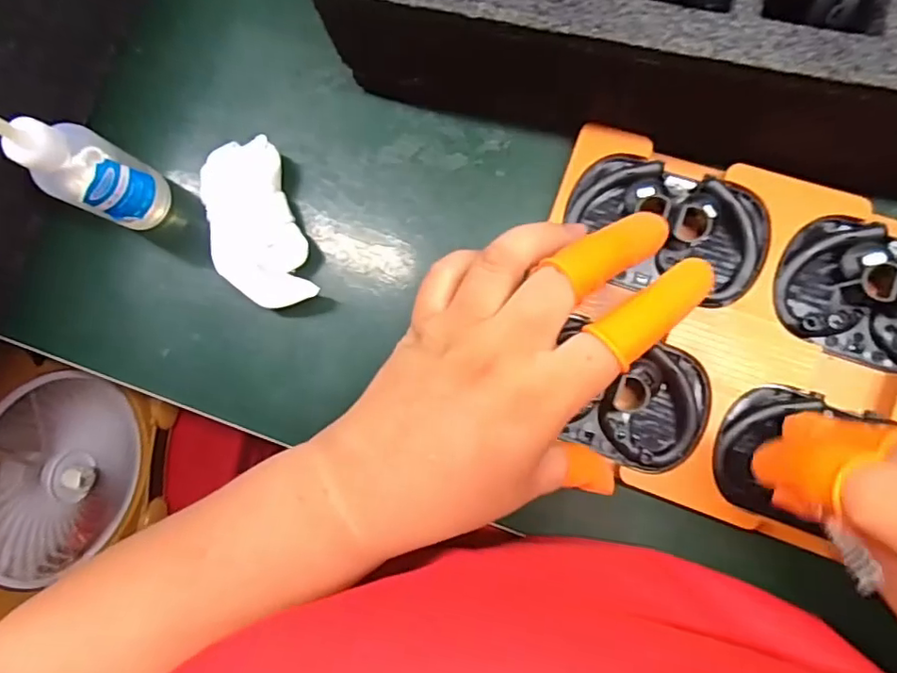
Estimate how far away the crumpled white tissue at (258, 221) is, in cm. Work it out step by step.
Endpoints: (231, 142), (276, 309)
Actual size ≈ 9.0 cm
Size in pixels = √((276 − 231)² + (309 − 142)²) = 173 px
Focal length ≈ 570 px
Distance from the camera = focal length × actual size ÷ size in pixels = 570 × 9.0 ÷ 173 = 29.7 cm
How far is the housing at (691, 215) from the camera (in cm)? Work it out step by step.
Endpoints: (567, 203), (764, 258)
Actual size ≈ 9.6 cm
Size in pixels = √((764 − 567)² + (258 − 203)²) = 205 px
Distance from the camera = focal length × actual size ÷ size in pixels = 570 × 9.6 ÷ 205 = 26.7 cm
